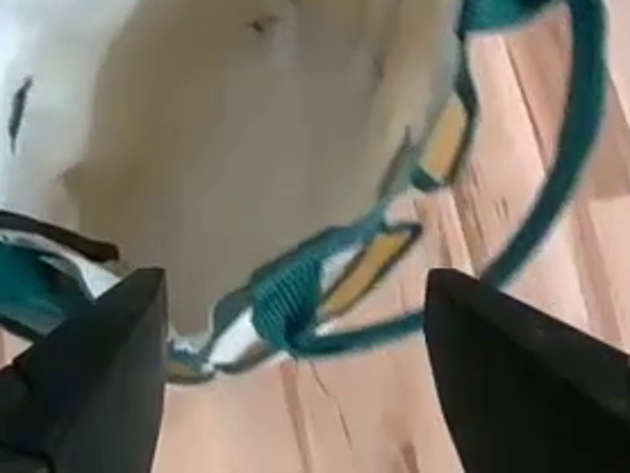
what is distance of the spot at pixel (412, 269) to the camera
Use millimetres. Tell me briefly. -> Depth: 348 mm.
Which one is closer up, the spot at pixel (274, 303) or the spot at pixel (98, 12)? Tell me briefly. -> The spot at pixel (274, 303) is in front.
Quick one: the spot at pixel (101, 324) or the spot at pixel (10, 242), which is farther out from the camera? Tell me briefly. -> Looks like the spot at pixel (10, 242).
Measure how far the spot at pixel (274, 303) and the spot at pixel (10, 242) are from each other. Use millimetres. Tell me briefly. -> Approximately 78 mm.
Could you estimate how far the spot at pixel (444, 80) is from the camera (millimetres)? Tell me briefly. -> The spot at pixel (444, 80) sits about 219 mm away.
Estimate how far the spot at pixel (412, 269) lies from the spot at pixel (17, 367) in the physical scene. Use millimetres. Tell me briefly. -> They're about 286 mm apart.
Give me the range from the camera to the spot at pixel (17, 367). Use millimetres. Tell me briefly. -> That's 72 mm.
